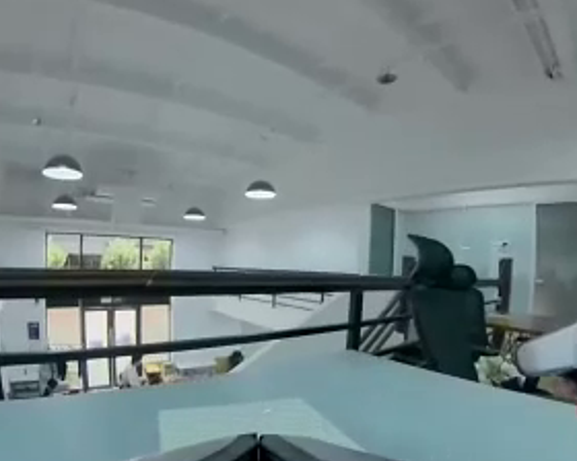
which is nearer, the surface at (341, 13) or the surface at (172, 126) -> The surface at (341, 13)
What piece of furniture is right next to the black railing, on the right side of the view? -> a black office chair
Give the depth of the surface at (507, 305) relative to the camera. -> About 3.29 m
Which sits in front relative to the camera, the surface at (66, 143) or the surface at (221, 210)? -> The surface at (66, 143)
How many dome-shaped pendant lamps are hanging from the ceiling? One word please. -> Four
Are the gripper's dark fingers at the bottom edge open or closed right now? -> closed, tips together
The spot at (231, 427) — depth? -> About 0.39 m
